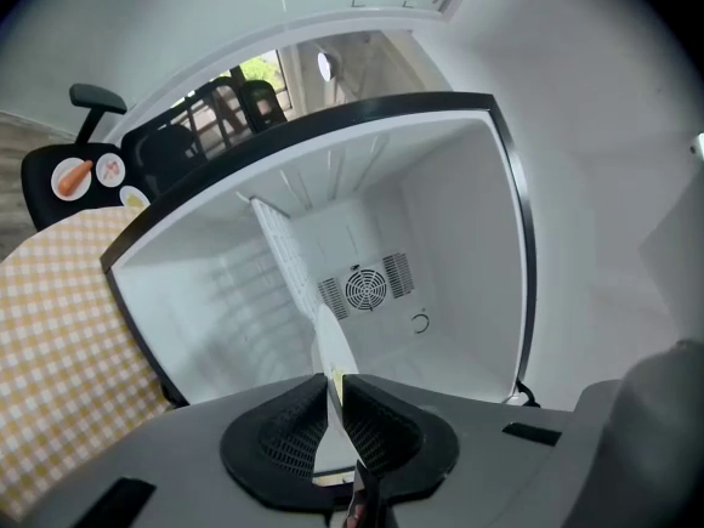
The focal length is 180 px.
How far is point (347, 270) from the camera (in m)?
0.340
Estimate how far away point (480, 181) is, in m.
0.145
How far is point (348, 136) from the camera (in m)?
0.108
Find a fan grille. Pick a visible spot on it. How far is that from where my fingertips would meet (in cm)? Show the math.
Where the fingertips would meet: pixel (345, 371), depth ≈ 11.0 cm
Fan grille: pixel (364, 290), depth ≈ 34.5 cm
Forward = object depth - fingertip depth = 34.5 - 11.0 = 23.5 cm
Right of the fingertips ≈ 5.3 cm
Down from the fingertips ≈ -4.7 cm
Total distance = sqrt(forward^2 + right^2 + down^2) = sqrt(23.5^2 + 5.3^2 + (-4.7)^2) = 24.5 cm
